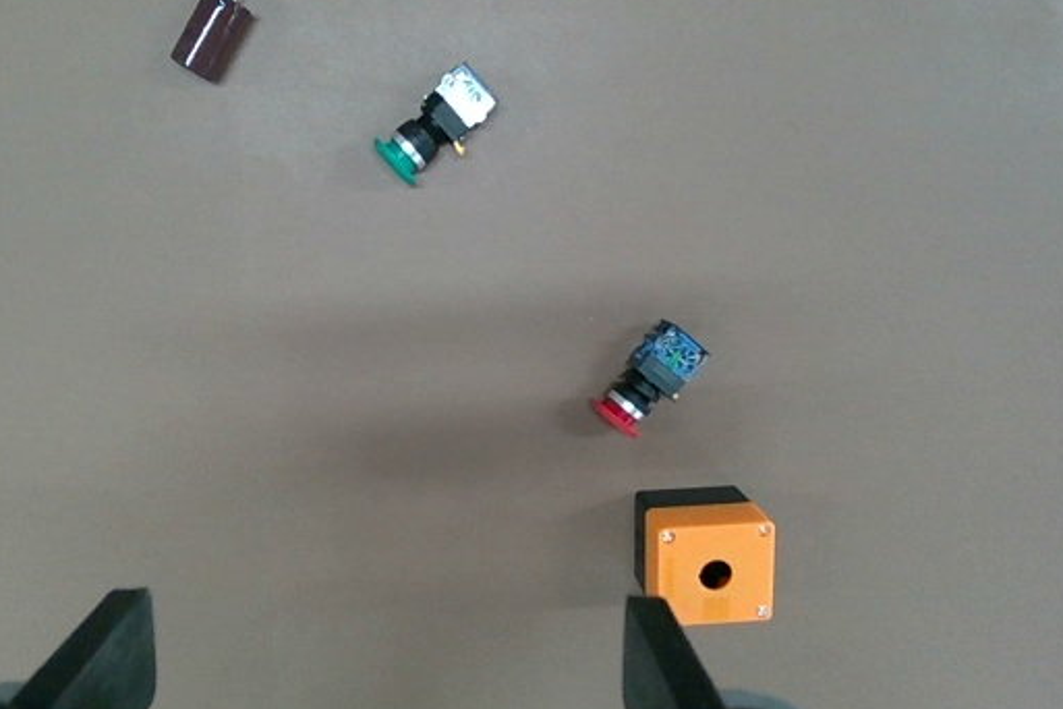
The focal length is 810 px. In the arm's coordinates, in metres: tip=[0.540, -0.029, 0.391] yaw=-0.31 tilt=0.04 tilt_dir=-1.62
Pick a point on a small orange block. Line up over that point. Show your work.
Small orange block: at (703, 540)
Spot straight below the gripper: (421, 319)
Offset right in the image: about 0.182 m
Offset up in the image: about -0.140 m
Image right, in the arm's axes = (cos(yaw), sin(yaw)) = (cos(-0.31), sin(-0.31)) = (0.952, -0.305)
Image up, in the arm's axes = (-sin(yaw), cos(yaw)) = (0.305, 0.952)
Move = offset right * image right + offset up * image up = 0.182 * (0.952, -0.305) + (-0.140) * (0.305, 0.952) = (0.131, -0.189) m
New position = tip + move = (0.540, -0.029) + (0.131, -0.189) = (0.671, -0.218) m
Distance to move = sqrt(0.131^2 + (-0.189)^2) = 0.230 m
Lined up before moving (within 0.02 m)? 0.230 >= 0.02, so no
